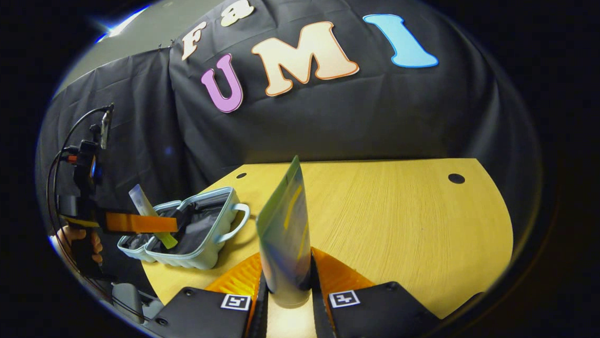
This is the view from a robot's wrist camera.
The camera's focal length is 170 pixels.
range delta the point at (217, 247) minus the point at (305, 250): 22.4 centimetres
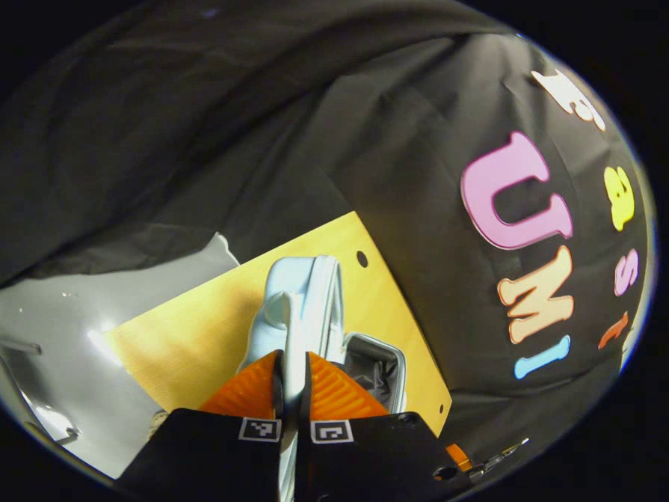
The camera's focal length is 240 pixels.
range delta the point at (400, 191) minus the point at (104, 177): 34.2 centimetres
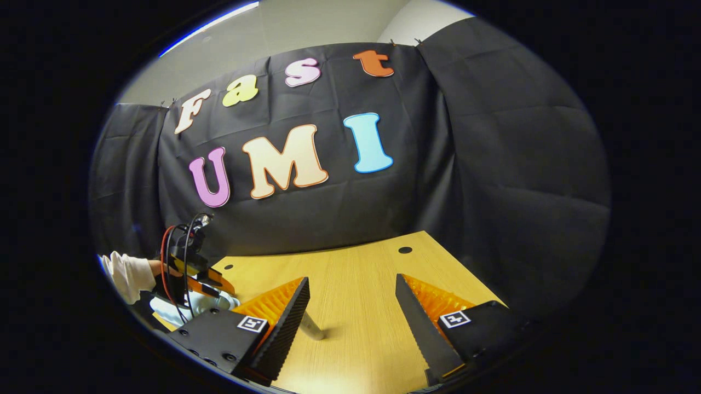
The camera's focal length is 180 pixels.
range delta the point at (404, 103) minus the point at (340, 323): 37.2 centimetres
